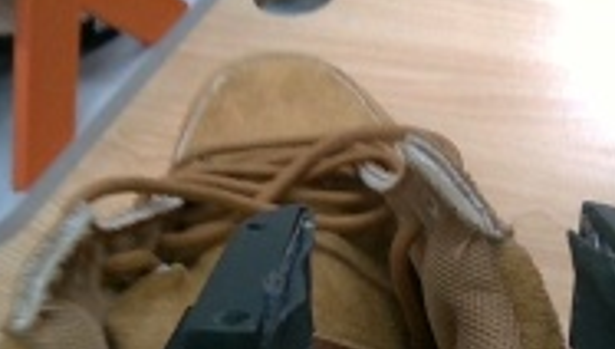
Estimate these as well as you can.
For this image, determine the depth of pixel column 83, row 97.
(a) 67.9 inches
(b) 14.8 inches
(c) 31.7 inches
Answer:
(b)
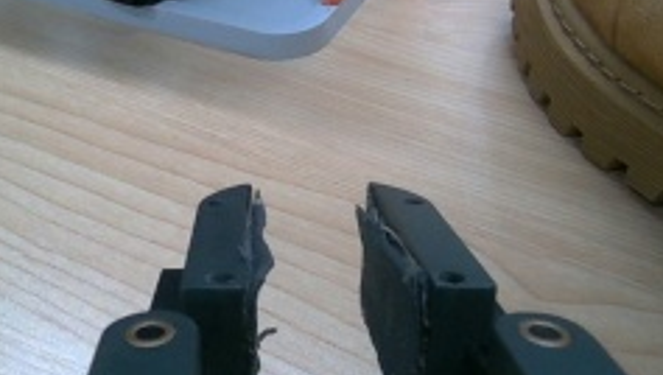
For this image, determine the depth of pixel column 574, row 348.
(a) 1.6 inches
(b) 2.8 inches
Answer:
(b)
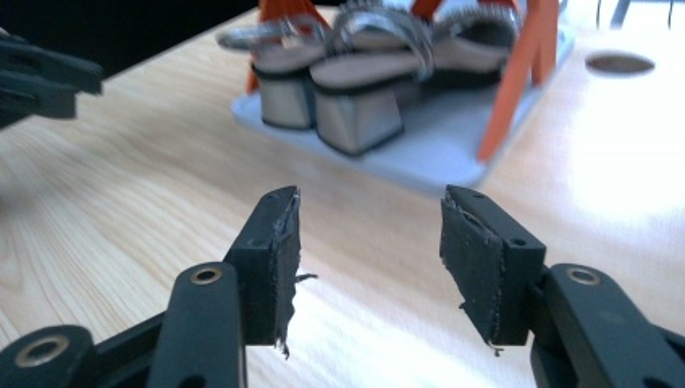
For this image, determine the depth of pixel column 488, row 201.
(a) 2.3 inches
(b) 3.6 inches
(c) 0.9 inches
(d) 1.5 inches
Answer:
(b)
